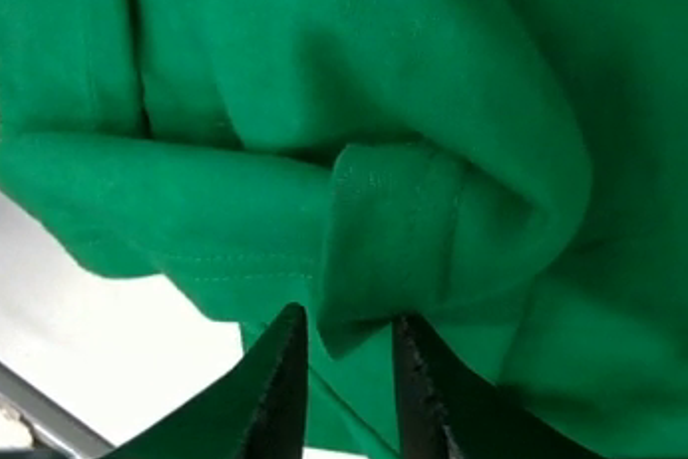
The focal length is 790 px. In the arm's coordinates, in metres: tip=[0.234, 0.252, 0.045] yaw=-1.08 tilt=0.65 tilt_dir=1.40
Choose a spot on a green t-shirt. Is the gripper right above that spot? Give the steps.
Green t-shirt: pixel (549, 36)
Spot straight below the gripper: (352, 301)
Gap right in the picture ≈ 0.023 m
Gap up in the picture ≈ 0.047 m
Picture right, in the arm's axes = (cos(yaw), sin(yaw)) = (cos(-1.08), sin(-1.08)) = (0.471, -0.882)
Picture up, in the arm's axes = (-sin(yaw), cos(yaw)) = (0.882, 0.471)
Move = gap right × picture right + gap up × picture up = 0.023 × (0.471, -0.882) + 0.047 × (0.882, 0.471) = (0.052, 0.002) m
Target = tip + move = (0.234, 0.252) + (0.052, 0.002) = (0.286, 0.254) m
Length of the move = √(0.052² + 0.002²) = 0.052 m
Lined up (within 0.02 m)? 0.052 ≥ 0.02, so no
